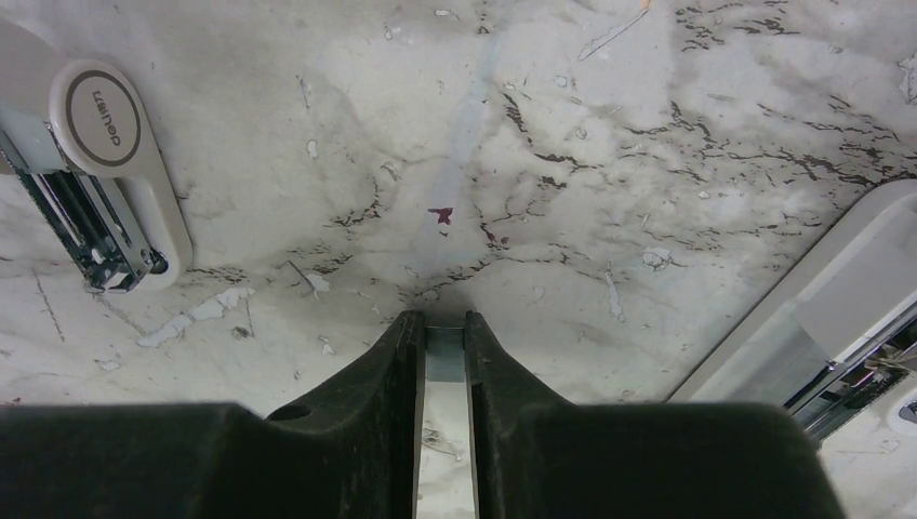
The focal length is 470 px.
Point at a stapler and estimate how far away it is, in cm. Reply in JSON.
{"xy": [78, 143], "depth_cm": 10.0}
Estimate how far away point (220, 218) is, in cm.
13.5
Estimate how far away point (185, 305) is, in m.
0.154
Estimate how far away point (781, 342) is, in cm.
13.3
